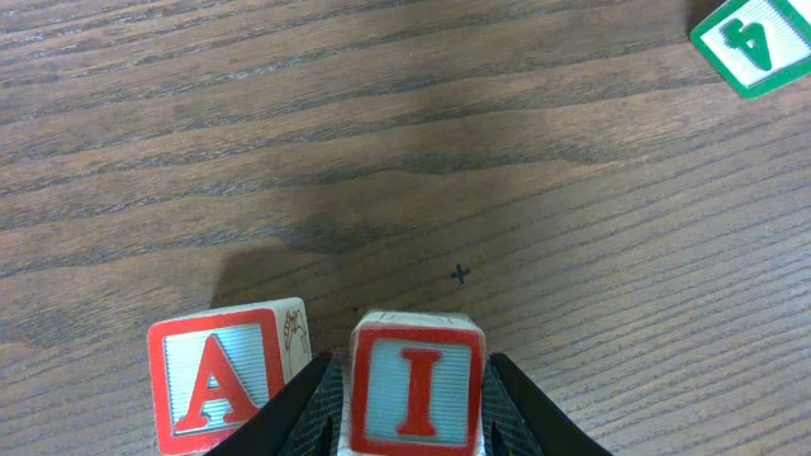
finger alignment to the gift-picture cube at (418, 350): 0.3 centimetres to the right, then 0.8 centimetres up
